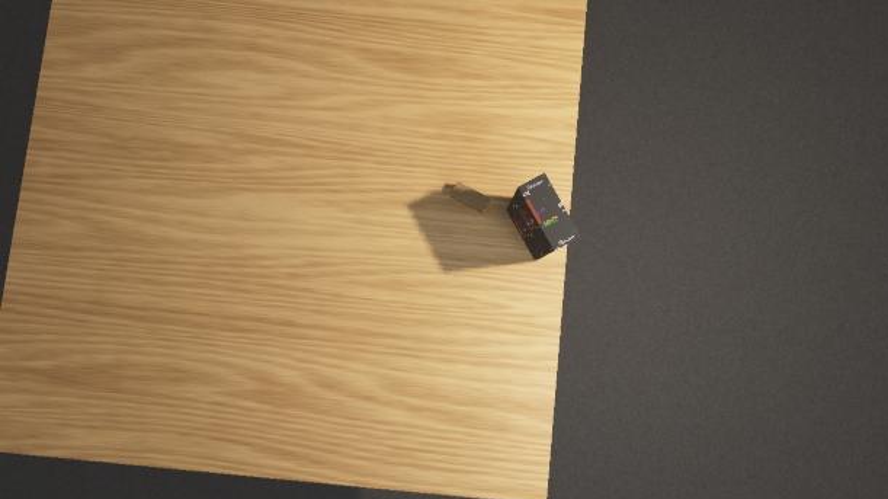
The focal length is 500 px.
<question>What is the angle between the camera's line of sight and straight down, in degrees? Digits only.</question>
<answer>6</answer>
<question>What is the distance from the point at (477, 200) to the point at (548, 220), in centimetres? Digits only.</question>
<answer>17</answer>
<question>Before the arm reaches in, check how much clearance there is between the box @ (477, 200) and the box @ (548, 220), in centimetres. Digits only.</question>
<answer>3</answer>
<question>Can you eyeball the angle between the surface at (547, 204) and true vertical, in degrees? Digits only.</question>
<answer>90</answer>
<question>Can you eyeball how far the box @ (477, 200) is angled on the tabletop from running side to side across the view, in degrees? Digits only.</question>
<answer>28</answer>
